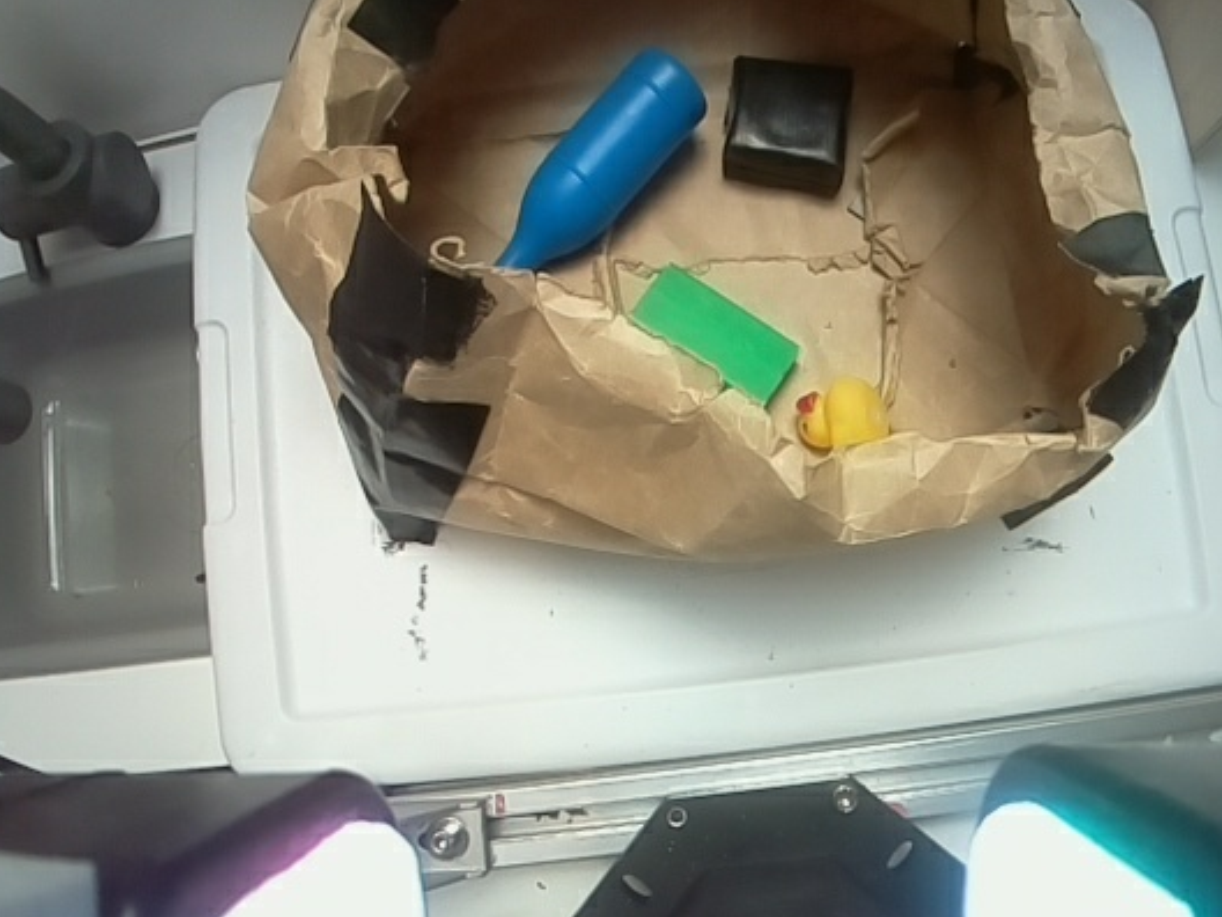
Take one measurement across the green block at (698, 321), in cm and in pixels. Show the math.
True size ≈ 6.0 cm
Edges: (649, 290), (784, 376)
Apparent size = √((784 − 649)² + (376 − 290)²) = 160 px
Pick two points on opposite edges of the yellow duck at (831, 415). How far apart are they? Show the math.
True size ≈ 3.1 cm
Edges: (799, 424), (882, 403)
Apparent size = √((882 − 799)² + (424 − 403)²) = 86 px
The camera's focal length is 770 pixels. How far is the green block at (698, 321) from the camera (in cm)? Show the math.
Depth = focal length × true size / apparent size = 770 × 6.0 / 160 = 28.9 cm
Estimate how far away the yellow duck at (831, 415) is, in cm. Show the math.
Depth = focal length × true size / apparent size = 770 × 3.1 / 86 = 27.8 cm
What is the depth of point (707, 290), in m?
0.29
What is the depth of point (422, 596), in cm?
29.4
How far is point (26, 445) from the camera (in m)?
0.31
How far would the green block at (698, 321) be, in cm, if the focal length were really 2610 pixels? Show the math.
Depth = focal length × true size / apparent size = 2610 × 6.0 / 160 = 97.9 cm
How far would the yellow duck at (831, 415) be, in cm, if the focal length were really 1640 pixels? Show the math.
Depth = focal length × true size / apparent size = 1640 × 3.1 / 86 = 59.1 cm
